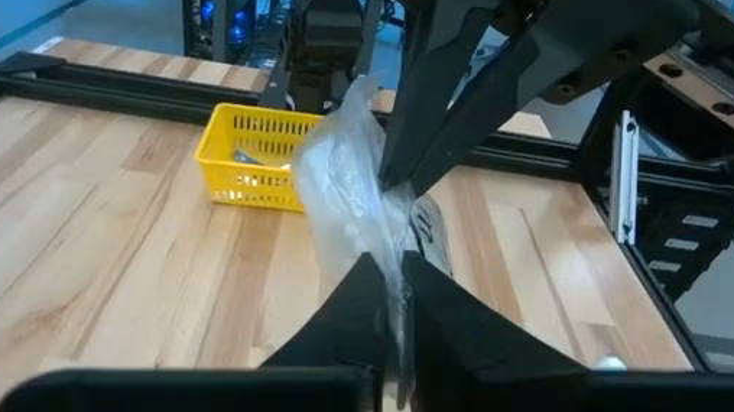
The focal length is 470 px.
the point at (93, 165) or the point at (298, 109) farther away	the point at (298, 109)
depth at the point at (130, 38)	104.6 in
straight-line distance the point at (606, 192) to the point at (130, 38)	111.9 in
